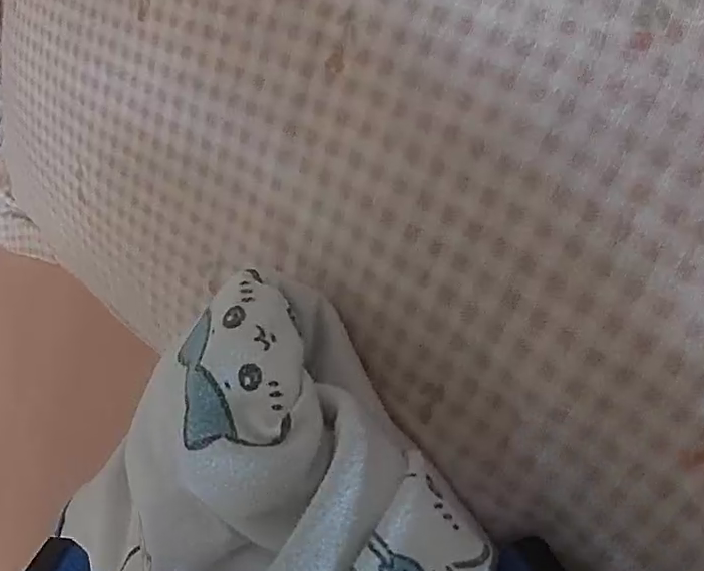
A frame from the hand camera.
Query: which of the spot at pixel x=536, y=559 and the spot at pixel x=87, y=351 does the camera see from farther away
A: the spot at pixel x=536, y=559 B: the spot at pixel x=87, y=351
Result: B
Query: Depth of the spot at pixel x=183, y=529 from the viewer?
A: 0.105 metres B: 0.056 metres
Result: A
Query: the camera and the spot at pixel x=342, y=503 less than 0.2 metres apart?
A: No B: Yes
Result: B
Query: Of the spot at pixel x=77, y=392 and the spot at pixel x=335, y=287, which has the smaller depth?
A: the spot at pixel x=77, y=392 B: the spot at pixel x=335, y=287
Result: B
Query: Depth estimate for the spot at pixel x=248, y=510, please.
A: 0.149 metres B: 0.101 metres
Result: B
